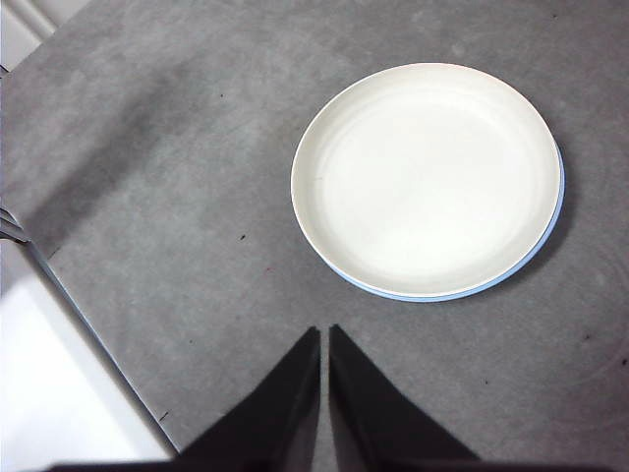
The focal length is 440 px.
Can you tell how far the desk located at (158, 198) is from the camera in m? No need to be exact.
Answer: 0.45 meters.
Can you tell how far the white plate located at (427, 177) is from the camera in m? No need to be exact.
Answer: 0.37 meters.
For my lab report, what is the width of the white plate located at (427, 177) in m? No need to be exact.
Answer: 0.21 meters.
